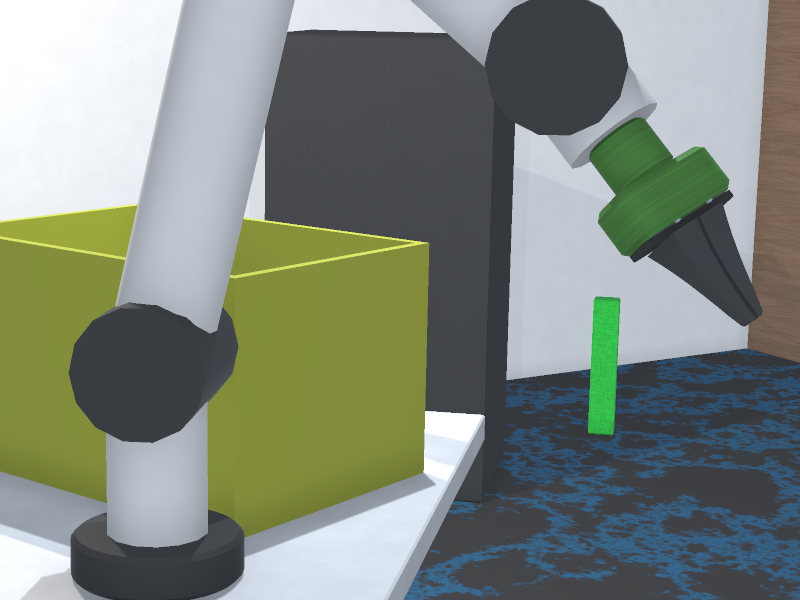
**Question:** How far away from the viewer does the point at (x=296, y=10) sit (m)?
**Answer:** 4.26 meters

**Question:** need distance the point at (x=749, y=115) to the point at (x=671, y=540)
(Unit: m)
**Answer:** 2.10 meters

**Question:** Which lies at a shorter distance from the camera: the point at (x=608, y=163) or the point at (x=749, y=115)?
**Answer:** the point at (x=608, y=163)

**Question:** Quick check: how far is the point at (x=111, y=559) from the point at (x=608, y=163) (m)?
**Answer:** 0.47 meters

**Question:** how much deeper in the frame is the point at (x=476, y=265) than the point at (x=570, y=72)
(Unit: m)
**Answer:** 2.41 meters

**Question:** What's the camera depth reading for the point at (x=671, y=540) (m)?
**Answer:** 3.45 meters

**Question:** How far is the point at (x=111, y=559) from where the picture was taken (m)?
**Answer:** 1.21 meters

